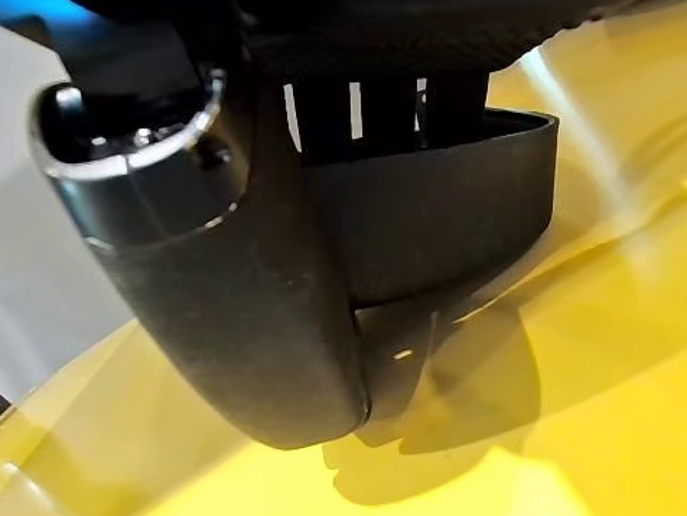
In camera coordinates, point 668,233 has a depth of 11 cm.
In camera coordinates, point 664,447 has a depth of 7 cm.
In camera coordinates, point 84,229 has a depth of 5 cm.
In camera coordinates, point 569,311 has a depth of 11 cm.
In camera coordinates, point 634,467 has a depth of 7 cm.
In camera coordinates, point 156,148 has a depth of 5 cm.
Point 611,334 has a depth from the camera of 10 cm.
